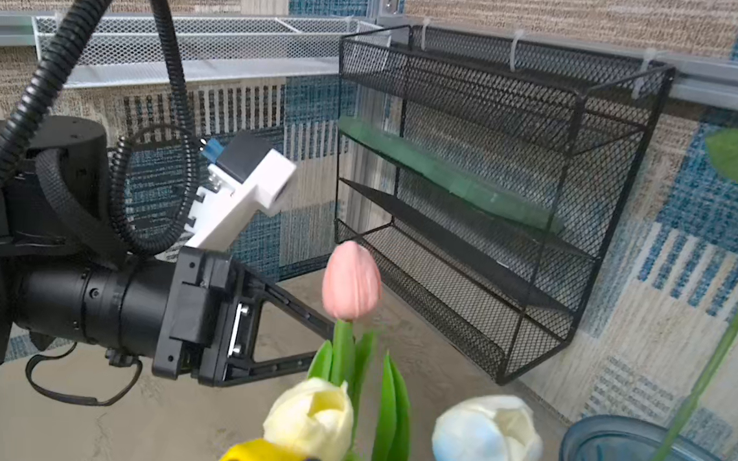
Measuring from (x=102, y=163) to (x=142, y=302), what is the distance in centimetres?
7.2

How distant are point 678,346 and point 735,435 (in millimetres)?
83

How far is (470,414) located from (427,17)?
0.605m

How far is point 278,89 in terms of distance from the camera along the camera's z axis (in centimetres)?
67.4

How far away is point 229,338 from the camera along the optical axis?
224 mm

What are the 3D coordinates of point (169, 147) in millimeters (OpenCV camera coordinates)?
(-293, -114, 595)

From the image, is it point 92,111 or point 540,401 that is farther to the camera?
point 540,401

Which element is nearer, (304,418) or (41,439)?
(304,418)

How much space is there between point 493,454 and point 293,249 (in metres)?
0.680

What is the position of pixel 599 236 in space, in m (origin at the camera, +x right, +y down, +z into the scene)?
(0.237, 0.007, 0.536)

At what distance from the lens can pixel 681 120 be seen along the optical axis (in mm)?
483

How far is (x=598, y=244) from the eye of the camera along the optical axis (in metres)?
0.540

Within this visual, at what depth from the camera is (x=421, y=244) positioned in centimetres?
73.0

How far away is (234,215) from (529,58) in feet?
1.348

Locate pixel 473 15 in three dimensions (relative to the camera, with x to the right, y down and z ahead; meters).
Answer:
(0.125, -0.258, 0.615)

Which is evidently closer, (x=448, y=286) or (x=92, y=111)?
(x=92, y=111)

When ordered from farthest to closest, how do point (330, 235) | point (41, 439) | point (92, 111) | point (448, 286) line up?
point (330, 235) → point (448, 286) → point (92, 111) → point (41, 439)

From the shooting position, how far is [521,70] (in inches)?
21.44

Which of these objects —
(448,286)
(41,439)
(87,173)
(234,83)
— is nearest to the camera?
(87,173)

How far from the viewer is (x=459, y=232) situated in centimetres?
69.1

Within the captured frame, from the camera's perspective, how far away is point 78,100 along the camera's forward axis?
0.495 m

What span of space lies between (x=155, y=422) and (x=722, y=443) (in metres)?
0.590

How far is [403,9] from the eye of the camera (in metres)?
0.703
